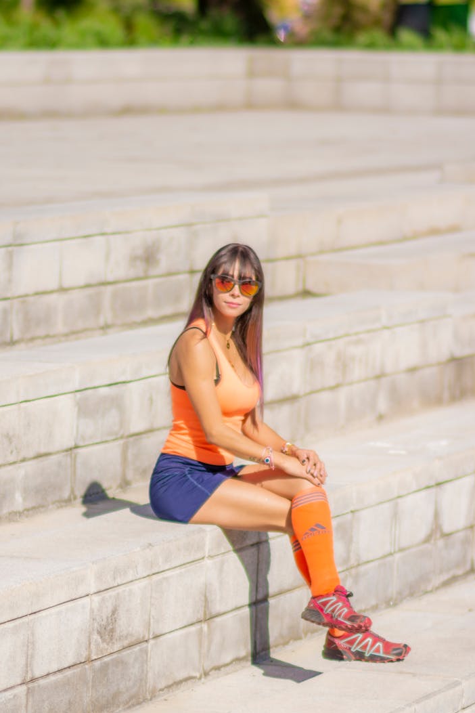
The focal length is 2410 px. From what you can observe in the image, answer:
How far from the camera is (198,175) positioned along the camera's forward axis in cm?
1858

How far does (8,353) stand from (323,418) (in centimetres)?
235

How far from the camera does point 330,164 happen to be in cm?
2107

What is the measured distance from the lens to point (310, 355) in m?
12.2

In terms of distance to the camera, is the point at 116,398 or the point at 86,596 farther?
the point at 116,398

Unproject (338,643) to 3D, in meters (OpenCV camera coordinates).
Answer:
(0.38, 1.07, 9.03)

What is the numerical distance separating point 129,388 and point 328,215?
17.7ft

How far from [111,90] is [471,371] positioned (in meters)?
13.1

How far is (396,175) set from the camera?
20.0 m

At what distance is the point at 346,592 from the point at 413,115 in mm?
21011

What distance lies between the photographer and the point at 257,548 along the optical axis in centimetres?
936

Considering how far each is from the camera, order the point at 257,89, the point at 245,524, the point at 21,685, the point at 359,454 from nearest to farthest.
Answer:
the point at 21,685 < the point at 245,524 < the point at 359,454 < the point at 257,89

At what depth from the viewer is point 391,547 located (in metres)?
10.7

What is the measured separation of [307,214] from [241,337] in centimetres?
578

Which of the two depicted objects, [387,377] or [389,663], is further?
[387,377]

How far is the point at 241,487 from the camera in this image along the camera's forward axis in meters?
9.10

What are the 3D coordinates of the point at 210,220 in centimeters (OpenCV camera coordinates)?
(-15, -78, 1390)

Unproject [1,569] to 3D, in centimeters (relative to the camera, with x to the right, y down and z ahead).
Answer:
(-76, 68, 777)

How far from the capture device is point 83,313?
1224 centimetres

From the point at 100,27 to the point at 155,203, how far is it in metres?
17.4

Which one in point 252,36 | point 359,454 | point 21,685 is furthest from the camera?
point 252,36

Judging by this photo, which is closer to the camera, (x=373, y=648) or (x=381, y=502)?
(x=373, y=648)

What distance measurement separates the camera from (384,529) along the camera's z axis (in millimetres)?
10625
